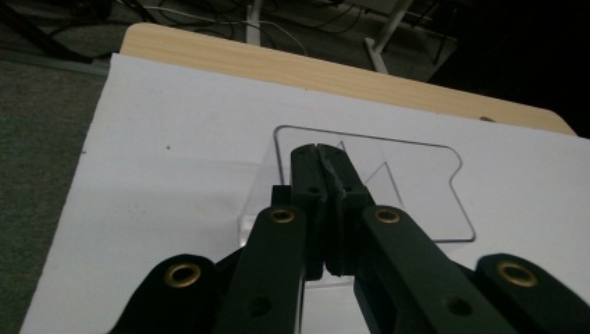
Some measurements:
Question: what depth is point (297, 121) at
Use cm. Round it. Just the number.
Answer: 32

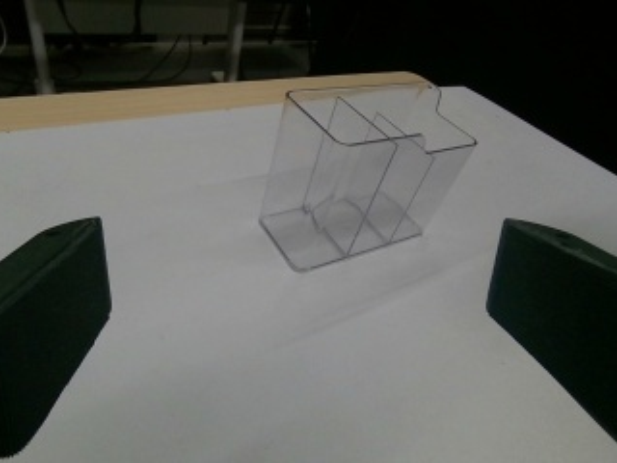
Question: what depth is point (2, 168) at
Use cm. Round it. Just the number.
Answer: 29

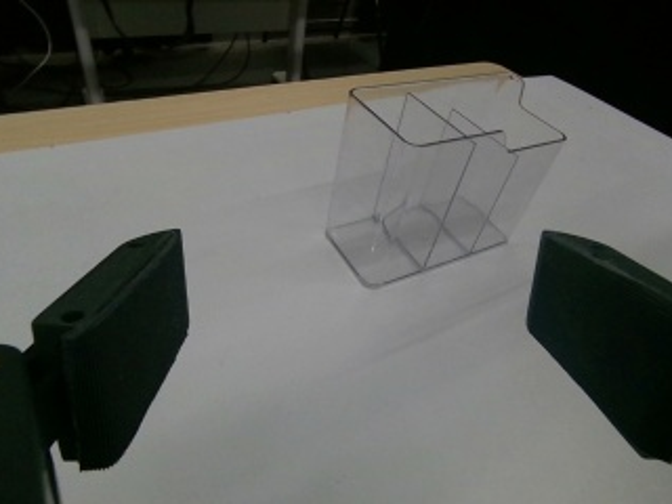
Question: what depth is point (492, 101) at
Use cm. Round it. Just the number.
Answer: 31

